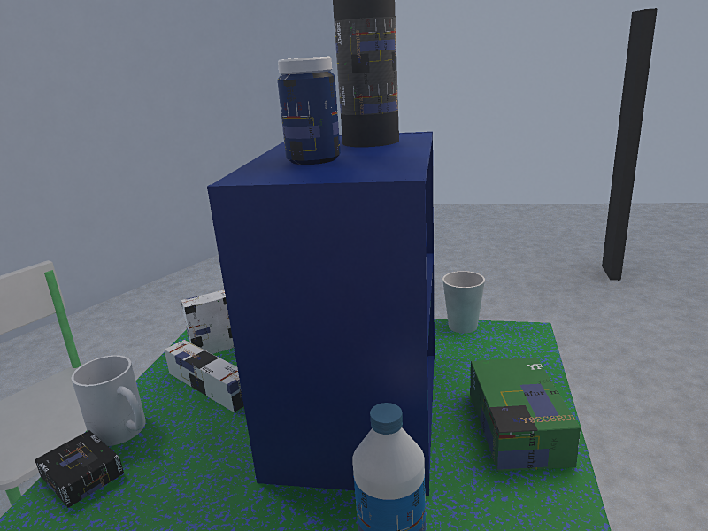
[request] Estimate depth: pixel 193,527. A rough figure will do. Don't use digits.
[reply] Sixty-one centimetres.
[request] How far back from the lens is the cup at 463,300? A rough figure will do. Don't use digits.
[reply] Ninety-five centimetres.
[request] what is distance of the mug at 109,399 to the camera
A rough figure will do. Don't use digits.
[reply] Seventy-three centimetres.
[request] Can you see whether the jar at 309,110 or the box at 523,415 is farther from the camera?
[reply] The box.
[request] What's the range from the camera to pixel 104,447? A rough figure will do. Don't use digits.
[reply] Seventy centimetres.
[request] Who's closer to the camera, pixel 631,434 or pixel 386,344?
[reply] Pixel 386,344.
